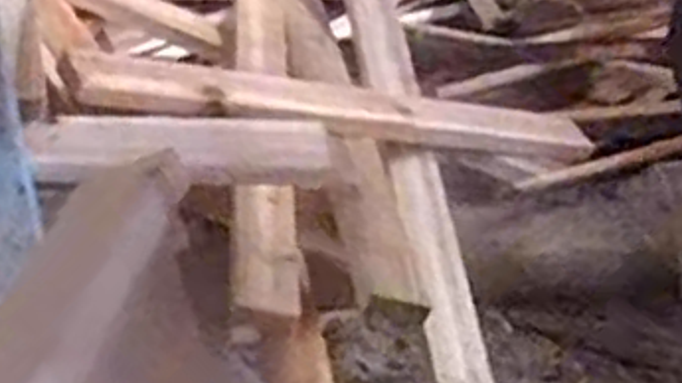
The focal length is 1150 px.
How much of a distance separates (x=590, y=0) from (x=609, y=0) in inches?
0.91

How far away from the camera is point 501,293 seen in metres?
0.92

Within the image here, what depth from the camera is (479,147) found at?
3.038 feet

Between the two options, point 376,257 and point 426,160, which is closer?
point 376,257

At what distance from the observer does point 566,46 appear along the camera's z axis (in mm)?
1167

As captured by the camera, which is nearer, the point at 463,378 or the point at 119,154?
the point at 119,154

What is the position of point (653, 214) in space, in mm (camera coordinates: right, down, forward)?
(250, 18, 942)

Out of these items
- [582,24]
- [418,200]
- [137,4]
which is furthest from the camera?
[582,24]

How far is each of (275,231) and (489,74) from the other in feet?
1.58

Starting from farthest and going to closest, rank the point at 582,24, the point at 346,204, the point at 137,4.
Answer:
the point at 582,24
the point at 137,4
the point at 346,204

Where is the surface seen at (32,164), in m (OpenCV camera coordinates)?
(-0.183, -0.016, 0.677)

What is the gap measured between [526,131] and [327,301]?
217mm

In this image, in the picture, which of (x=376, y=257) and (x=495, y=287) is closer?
(x=376, y=257)

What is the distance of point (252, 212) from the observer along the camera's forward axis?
2.463 feet

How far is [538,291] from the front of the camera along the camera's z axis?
92.1 cm

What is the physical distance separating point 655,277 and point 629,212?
0.06 meters

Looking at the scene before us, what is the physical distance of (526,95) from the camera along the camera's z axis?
4.053ft

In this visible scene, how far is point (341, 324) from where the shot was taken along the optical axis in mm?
926

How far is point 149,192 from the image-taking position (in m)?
0.44

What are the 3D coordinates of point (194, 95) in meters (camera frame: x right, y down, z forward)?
(-0.097, -0.063, 0.759)

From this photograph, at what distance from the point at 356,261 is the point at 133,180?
1.030ft

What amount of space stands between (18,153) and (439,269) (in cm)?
33.7

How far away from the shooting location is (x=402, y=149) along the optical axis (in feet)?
2.96
